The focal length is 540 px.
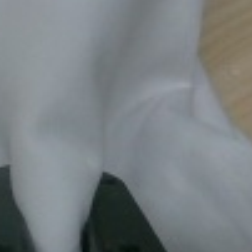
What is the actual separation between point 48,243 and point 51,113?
24 millimetres

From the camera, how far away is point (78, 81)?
0.343 feet

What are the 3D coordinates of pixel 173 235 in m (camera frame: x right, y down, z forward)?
(0.010, 0.026, 0.130)

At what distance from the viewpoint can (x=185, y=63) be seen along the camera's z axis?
14.4 cm

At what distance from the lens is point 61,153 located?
95 millimetres

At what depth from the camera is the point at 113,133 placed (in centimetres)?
13.1

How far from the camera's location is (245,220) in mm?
124

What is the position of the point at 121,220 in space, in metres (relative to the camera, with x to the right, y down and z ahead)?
(-0.001, 0.015, 0.088)

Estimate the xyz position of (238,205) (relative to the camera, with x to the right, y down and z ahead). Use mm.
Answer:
(23, 18, 125)

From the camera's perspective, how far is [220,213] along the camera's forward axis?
0.417ft

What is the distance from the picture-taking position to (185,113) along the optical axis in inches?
5.45

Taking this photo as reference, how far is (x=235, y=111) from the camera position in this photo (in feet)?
0.542

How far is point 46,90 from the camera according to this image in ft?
0.330
